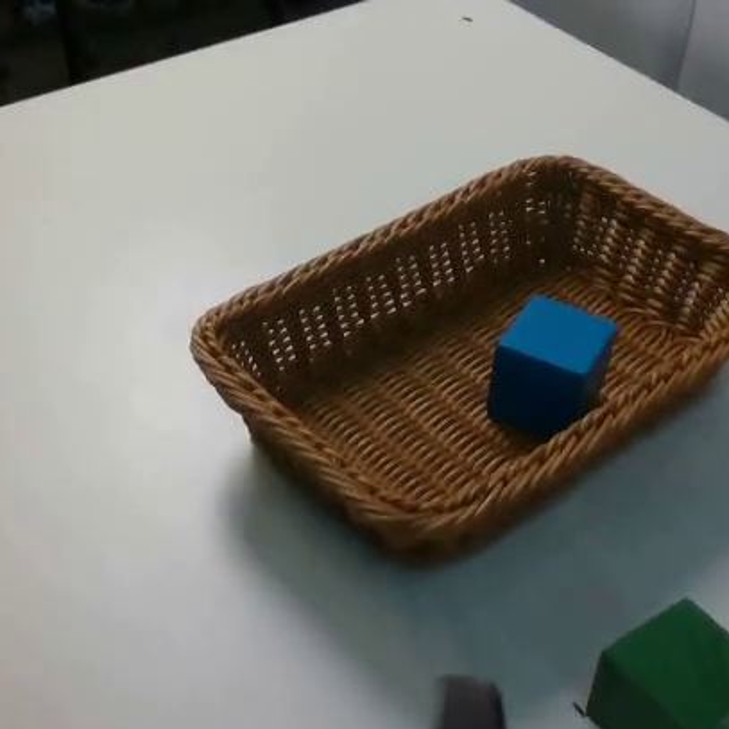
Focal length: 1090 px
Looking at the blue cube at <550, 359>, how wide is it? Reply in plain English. It measures about 59mm.
